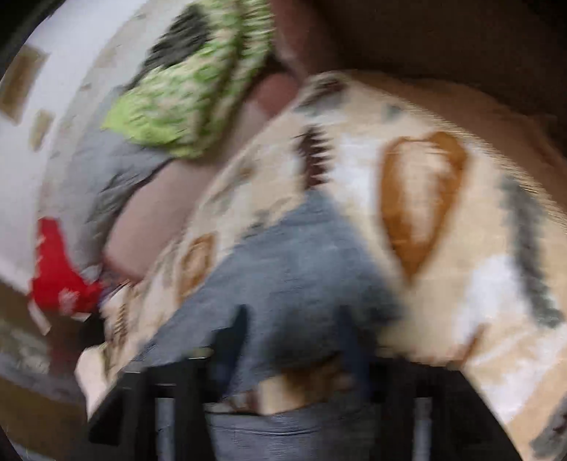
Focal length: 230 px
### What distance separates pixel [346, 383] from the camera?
Roughly 0.138 m.

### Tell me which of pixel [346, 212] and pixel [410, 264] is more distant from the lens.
Pixel [346, 212].

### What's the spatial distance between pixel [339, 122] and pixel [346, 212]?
Roughly 0.162 m.

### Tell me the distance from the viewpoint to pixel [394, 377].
Roughly 0.059 m.

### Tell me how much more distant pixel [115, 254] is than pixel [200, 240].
Roughly 0.148 m.

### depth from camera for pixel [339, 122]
Roughly 0.298 m.

